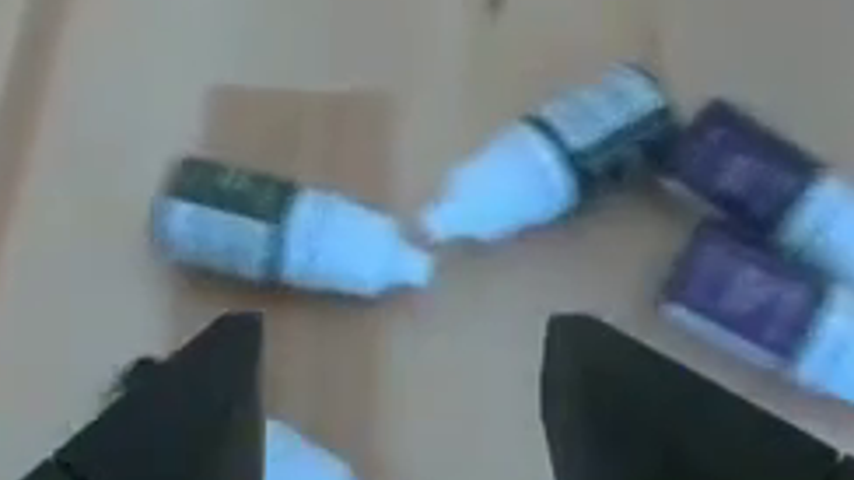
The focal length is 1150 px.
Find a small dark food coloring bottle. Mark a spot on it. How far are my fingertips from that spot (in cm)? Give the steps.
Where the fingertips would meet: pixel (407, 358), depth ≈ 10.9 cm
Small dark food coloring bottle: pixel (593, 138), depth ≈ 19.9 cm
Forward = object depth - fingertip depth = 19.9 - 10.9 = 9.0 cm
Right of the fingertips ≈ 4.1 cm
Down from the fingertips ≈ -2.3 cm
Distance = sqrt(forward^2 + right^2 + down^2) = sqrt(9.0^2 + 4.1^2 + (-2.3)^2) = 10.2 cm
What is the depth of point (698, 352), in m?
0.20
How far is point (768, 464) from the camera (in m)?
0.07
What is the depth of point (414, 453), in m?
0.19
